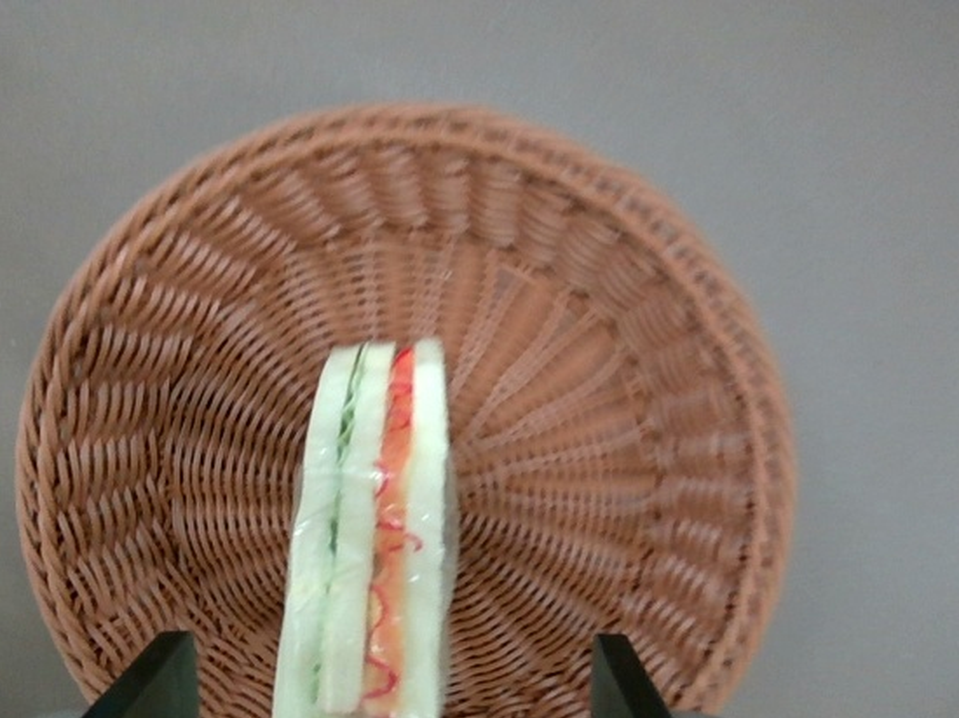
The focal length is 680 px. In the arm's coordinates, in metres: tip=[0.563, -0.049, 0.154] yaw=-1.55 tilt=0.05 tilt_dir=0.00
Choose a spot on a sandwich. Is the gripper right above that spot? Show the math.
Sandwich: at (375, 560)
Spot straight below the gripper: (408, 583)
Gap right in the image ≈ -0.011 m
Gap up in the image ≈ 0.005 m
Image right, in the arm's axes = (cos(yaw), sin(yaw)) = (cos(-1.55), sin(-1.55)) = (0.021, -1.000)
Image up, in the arm's axes = (-sin(yaw), cos(yaw)) = (1.000, 0.021)
Move = gap right × image right + gap up × image up = -0.011 × (0.021, -1.000) + 0.005 × (1.000, 0.021) = (0.005, 0.011) m
New position = tip + move = (0.563, -0.049) + (0.005, 0.011) = (0.568, -0.038) m
Length of the move = √(0.005² + 0.011²) = 0.012 m
Lined up (within 0.02 m)? 0.012 < 0.02, so yes
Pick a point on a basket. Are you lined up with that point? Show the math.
Basket: at (654, 434)
Spot straight below the gripper: (408, 583)
Gap right in the image ≈ 0.101 m
Gap up in the image ≈ 0.034 m
Image right, in the arm's axes = (cos(yaw), sin(yaw)) = (cos(-1.55), sin(-1.55)) = (0.021, -1.000)
Image up, in the arm's axes = (-sin(yaw), cos(yaw)) = (1.000, 0.021)
Move = gap right × image right + gap up × image up = 0.101 × (0.021, -1.000) + 0.034 × (1.000, 0.021) = (0.036, -0.100) m
New position = tip + move = (0.563, -0.049) + (0.036, -0.100) = (0.599, -0.149) m
Length of the move = √(0.036² + (-0.100)²) = 0.106 m
Lined up (within 0.02 m)? 0.106 ≥ 0.02, so no
